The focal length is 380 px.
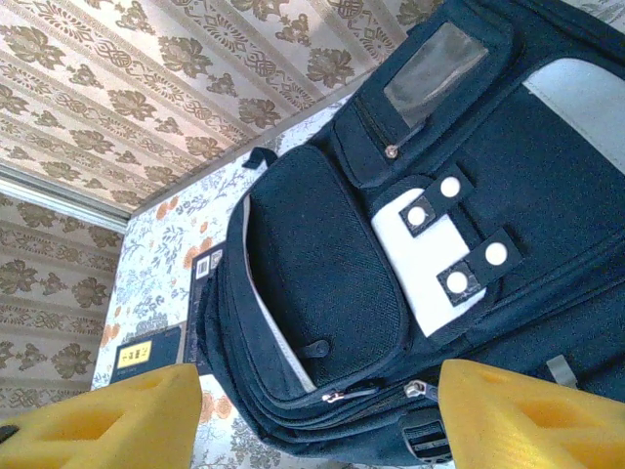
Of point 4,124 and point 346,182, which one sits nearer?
point 346,182

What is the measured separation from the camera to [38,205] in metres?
0.787

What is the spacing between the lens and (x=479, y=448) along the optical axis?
0.239 feet

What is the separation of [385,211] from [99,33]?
0.438 metres

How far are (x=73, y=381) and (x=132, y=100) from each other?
566mm

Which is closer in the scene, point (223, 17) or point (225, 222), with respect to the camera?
point (223, 17)

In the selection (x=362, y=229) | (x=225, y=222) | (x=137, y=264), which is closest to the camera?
(x=362, y=229)

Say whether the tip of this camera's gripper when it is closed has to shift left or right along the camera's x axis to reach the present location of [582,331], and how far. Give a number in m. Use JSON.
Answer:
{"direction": "right", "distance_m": 0.148}

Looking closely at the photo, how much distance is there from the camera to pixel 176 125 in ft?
2.078

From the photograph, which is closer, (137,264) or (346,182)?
(346,182)

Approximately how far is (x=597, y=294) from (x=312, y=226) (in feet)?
0.727

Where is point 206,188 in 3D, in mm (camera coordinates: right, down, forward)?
(-192, -81, 674)

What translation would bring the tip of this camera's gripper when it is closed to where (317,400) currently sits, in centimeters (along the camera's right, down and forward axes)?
(0.1, 9.5, 20.5)

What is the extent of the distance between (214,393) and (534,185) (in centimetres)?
43.6

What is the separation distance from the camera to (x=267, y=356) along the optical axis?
1.107 ft

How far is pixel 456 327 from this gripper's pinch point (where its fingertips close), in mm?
188

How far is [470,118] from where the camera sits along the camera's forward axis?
0.273m

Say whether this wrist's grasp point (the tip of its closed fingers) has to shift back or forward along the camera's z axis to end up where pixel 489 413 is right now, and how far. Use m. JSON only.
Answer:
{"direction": "back", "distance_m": 0.025}

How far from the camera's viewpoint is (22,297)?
2.382ft

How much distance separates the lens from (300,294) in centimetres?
34.6

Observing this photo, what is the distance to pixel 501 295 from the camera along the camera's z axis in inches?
9.29

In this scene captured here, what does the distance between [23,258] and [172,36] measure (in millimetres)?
559

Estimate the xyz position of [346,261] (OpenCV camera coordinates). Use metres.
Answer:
(0.026, 0.023, 0.321)

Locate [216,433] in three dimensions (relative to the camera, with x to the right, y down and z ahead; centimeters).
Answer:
(-12.1, 24.3, 46.1)

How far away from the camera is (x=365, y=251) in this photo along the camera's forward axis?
0.310m

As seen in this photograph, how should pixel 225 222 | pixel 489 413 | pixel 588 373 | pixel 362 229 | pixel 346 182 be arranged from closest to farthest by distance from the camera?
1. pixel 489 413
2. pixel 588 373
3. pixel 362 229
4. pixel 346 182
5. pixel 225 222

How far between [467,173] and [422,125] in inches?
2.28
